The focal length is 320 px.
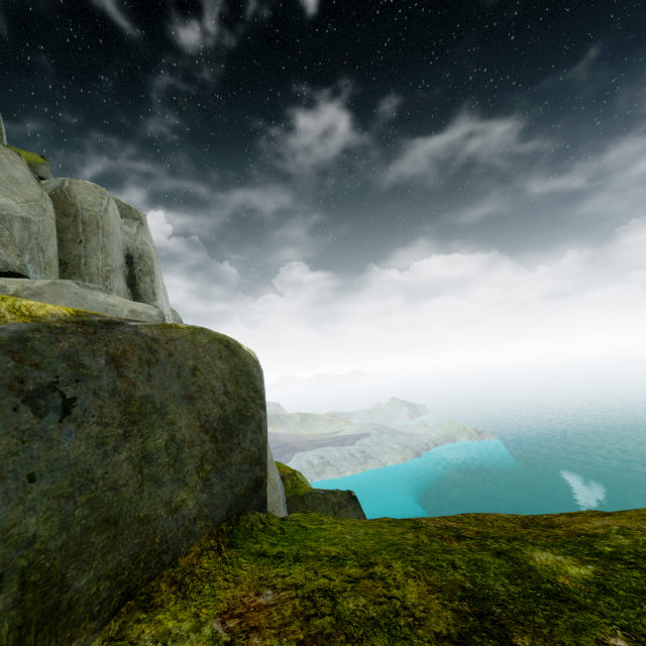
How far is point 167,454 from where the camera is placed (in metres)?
1.42

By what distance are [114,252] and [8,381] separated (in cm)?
1217

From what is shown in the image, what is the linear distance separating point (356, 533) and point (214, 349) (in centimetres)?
132

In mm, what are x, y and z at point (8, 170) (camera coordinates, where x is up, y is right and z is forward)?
(3634, -7472, 7676)

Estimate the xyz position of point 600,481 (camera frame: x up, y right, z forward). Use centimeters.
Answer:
(-3021, 5265, 6138)

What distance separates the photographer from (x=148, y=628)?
1022mm

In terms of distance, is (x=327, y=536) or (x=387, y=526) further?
(x=387, y=526)

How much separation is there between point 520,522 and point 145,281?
13.9m

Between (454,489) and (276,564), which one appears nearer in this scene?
(276,564)

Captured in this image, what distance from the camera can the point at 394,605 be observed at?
1.13m

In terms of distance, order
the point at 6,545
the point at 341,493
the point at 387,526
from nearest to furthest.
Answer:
the point at 6,545
the point at 387,526
the point at 341,493

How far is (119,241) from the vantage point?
478 inches

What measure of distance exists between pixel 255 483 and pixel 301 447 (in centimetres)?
6000

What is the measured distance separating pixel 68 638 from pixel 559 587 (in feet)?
5.67

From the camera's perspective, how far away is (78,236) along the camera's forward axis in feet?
32.1

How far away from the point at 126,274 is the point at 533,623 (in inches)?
567

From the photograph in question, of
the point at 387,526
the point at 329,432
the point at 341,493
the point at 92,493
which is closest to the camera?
the point at 92,493

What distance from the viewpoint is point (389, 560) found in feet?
4.71

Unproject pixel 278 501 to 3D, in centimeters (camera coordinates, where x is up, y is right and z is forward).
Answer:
(-575, -145, 1043)

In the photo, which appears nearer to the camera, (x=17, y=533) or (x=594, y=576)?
(x=17, y=533)

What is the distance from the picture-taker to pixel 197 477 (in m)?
1.49

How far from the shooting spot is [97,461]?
1202 mm

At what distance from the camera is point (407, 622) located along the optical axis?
1045 millimetres
